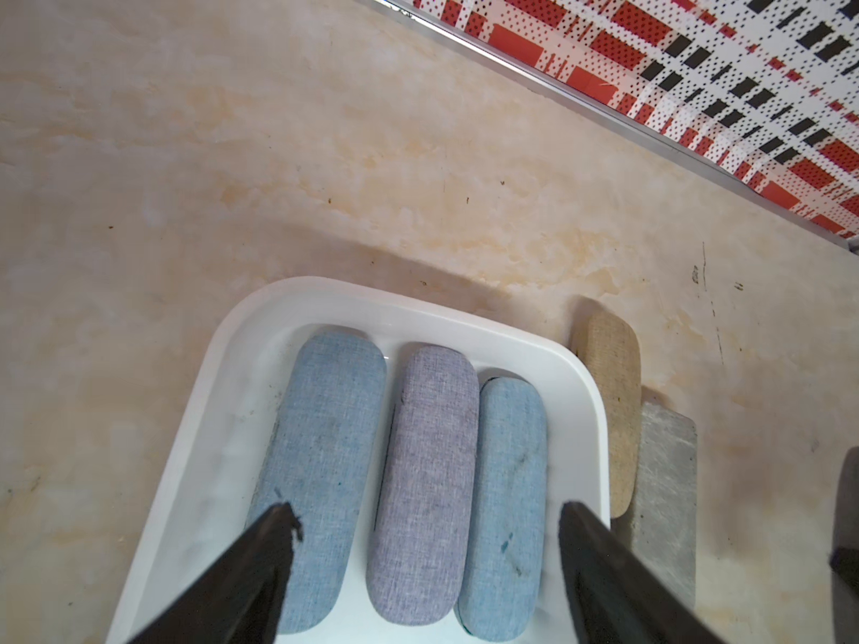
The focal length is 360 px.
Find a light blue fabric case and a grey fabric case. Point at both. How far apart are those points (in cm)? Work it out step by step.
Light blue fabric case: pixel (327, 421), depth ≈ 21.7 cm
Grey fabric case: pixel (420, 538), depth ≈ 21.8 cm
Gap across the image ≈ 8.7 cm
Depth gap = 21.8 − 21.7 = 0.1 cm
Total distance = √(gap across the image² + depth gap²) = √(8.7² + 0.1²) = 8.7 cm
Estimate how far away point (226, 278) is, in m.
0.26
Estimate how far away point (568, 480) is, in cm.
25.5
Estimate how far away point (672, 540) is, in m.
0.29
